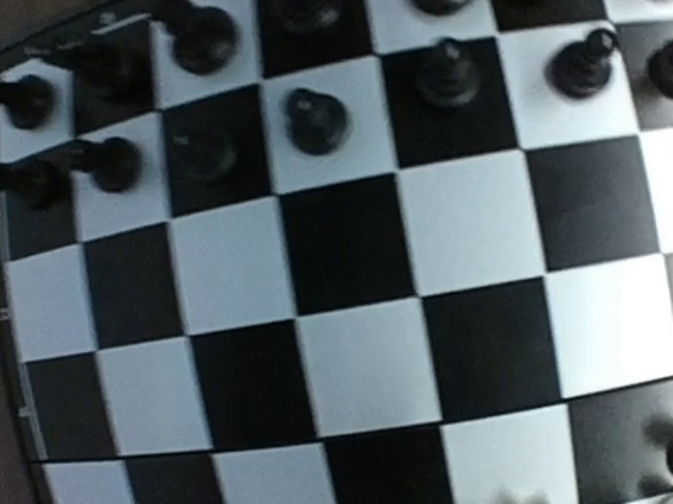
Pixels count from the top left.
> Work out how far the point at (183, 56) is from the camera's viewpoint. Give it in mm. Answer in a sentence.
Looking through the camera, the point at (183, 56) is about 145 millimeters away.
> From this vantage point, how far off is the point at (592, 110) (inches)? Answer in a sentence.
The distance between the lens and the point at (592, 110) is 5.1 inches.
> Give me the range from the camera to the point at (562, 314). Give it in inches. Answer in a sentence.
In camera coordinates, the point at (562, 314) has a depth of 5.1 inches.
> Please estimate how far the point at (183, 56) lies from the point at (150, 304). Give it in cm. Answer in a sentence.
The distance of the point at (183, 56) from the point at (150, 304) is about 6.7 centimeters.
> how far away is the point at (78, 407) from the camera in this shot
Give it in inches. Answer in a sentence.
From the lens, the point at (78, 407) is about 6.2 inches away.
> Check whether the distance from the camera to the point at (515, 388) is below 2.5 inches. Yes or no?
No.
